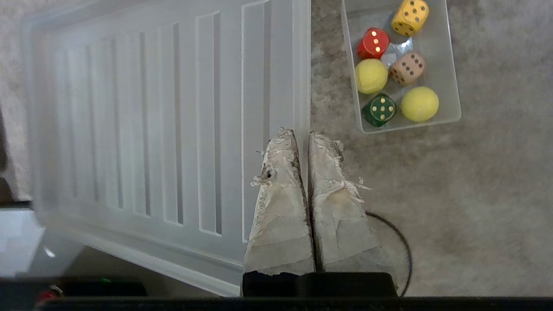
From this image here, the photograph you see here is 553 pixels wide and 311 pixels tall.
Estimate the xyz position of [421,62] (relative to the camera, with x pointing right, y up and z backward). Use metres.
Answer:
(0.269, 0.179, -0.517)

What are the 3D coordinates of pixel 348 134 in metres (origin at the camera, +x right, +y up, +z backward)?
(0.147, 0.050, -0.587)

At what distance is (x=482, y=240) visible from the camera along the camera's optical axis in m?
0.58

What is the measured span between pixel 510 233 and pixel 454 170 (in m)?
0.18

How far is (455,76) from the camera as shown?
493 millimetres

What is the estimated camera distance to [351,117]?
0.59 m

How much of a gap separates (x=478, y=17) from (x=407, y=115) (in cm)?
25.4

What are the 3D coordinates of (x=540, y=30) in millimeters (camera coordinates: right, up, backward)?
(525, 257, -555)

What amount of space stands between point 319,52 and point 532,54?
428 millimetres

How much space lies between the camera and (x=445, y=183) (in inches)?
22.89

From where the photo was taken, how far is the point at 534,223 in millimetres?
576

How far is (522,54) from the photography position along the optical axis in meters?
0.56

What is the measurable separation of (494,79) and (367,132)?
0.28 m

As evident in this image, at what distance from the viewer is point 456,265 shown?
1.936 feet

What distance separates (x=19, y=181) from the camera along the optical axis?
64.7cm

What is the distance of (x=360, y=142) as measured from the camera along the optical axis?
1.927 feet

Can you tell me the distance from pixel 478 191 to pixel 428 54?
0.30 meters

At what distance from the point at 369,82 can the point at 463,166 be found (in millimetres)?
273
